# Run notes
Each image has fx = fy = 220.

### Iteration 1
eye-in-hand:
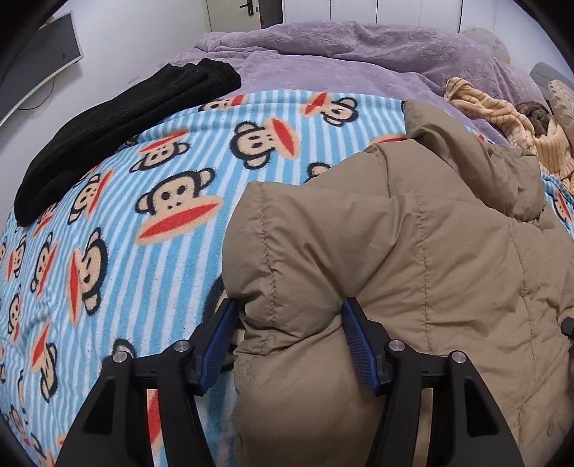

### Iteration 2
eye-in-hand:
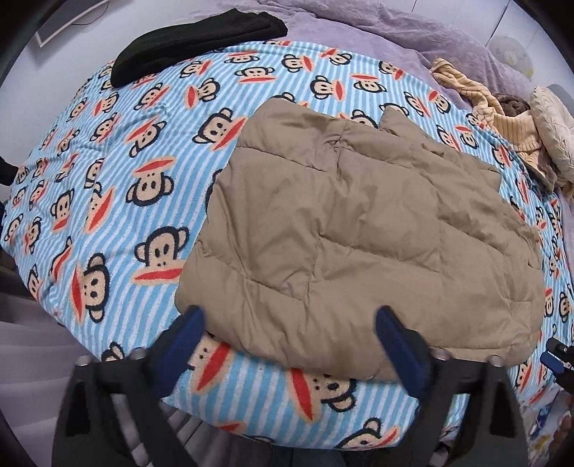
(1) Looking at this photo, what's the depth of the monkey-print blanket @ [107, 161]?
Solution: Roughly 25.3 cm from the viewpoint.
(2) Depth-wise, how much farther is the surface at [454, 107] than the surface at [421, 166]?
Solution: 17.5 cm behind.
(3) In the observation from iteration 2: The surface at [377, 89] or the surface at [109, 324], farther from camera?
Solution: The surface at [377, 89] is deeper.
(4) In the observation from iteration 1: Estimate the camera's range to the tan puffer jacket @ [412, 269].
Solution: I'd say 9.9 cm.
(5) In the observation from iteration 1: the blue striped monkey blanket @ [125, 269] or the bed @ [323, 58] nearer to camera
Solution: That's the blue striped monkey blanket.
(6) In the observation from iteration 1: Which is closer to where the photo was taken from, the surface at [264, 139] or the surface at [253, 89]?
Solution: Going with the surface at [264, 139].
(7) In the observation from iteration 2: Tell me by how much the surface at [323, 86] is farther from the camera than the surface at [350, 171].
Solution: The gap is 14.9 cm.
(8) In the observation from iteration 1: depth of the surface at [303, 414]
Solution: The camera is 6.8 cm from the surface at [303, 414].
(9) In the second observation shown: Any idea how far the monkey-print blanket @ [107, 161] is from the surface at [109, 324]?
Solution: Approximately 26.1 cm.
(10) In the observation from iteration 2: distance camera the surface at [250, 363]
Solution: I'd estimate 18.5 cm.
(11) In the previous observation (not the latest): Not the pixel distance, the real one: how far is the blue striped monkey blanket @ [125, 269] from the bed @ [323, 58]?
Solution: Around 69.0 cm, point to point.
